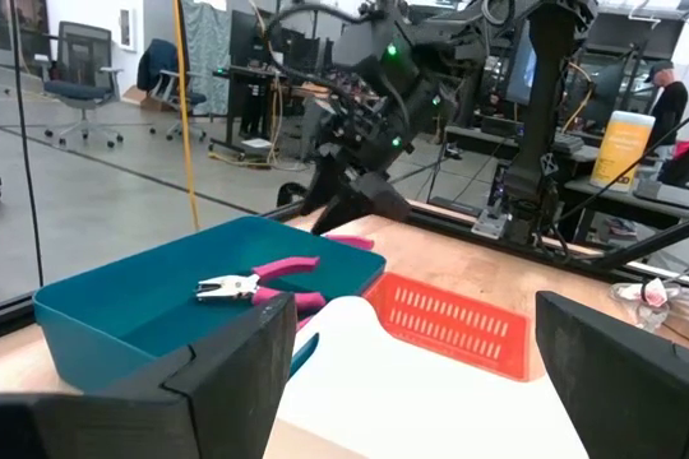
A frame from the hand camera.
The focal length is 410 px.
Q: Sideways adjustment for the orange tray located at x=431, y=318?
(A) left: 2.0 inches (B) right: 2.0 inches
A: (B) right: 2.0 inches
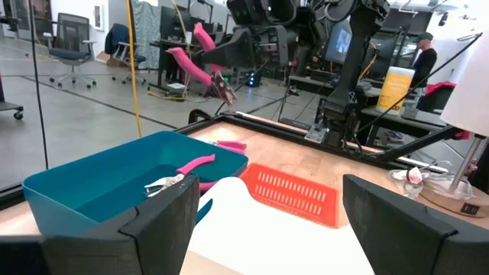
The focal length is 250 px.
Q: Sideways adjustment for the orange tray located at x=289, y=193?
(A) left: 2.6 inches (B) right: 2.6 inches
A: (B) right: 2.6 inches
